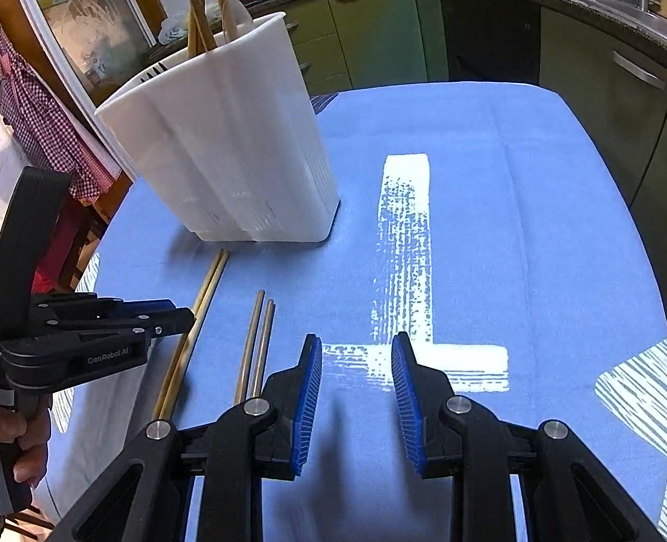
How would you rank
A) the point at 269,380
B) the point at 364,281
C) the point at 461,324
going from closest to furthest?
1. the point at 269,380
2. the point at 461,324
3. the point at 364,281

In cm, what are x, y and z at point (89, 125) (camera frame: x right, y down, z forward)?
(-85.7, -49.7, 80.8)

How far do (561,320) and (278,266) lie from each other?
202 millimetres

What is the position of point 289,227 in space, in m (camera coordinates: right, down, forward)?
(-0.032, -0.032, 0.235)

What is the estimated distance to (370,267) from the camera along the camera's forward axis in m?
0.222

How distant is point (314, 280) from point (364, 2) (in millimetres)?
1490

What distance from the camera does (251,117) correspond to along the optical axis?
153mm

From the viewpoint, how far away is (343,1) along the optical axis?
3.539 feet

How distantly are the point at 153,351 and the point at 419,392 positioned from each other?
23.0 centimetres

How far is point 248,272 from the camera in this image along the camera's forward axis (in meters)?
0.252

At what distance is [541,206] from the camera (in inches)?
8.16

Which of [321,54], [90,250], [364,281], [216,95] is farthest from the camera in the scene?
[90,250]

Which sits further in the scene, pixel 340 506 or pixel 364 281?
pixel 364 281

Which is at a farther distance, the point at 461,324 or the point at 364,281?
the point at 364,281

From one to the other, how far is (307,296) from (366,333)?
0.051 meters

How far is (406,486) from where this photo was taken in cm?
13.9

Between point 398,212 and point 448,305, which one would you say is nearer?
point 448,305

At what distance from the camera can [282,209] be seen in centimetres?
21.8

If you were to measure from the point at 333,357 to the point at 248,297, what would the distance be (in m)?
0.083

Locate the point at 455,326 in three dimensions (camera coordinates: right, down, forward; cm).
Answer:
(7.2, 3.3, 18.1)

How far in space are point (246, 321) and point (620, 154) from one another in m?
0.749

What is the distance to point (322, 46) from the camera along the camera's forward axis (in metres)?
1.260

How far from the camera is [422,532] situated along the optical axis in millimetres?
122
